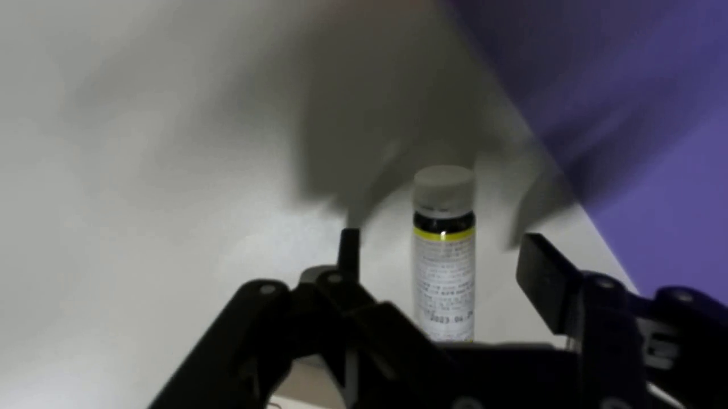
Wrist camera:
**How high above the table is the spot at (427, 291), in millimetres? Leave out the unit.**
19

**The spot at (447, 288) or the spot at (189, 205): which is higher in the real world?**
spot at (447, 288)

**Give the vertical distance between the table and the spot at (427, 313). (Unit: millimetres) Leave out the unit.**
19

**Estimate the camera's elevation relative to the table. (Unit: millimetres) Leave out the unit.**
157

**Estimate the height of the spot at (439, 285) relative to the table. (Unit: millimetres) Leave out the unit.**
22

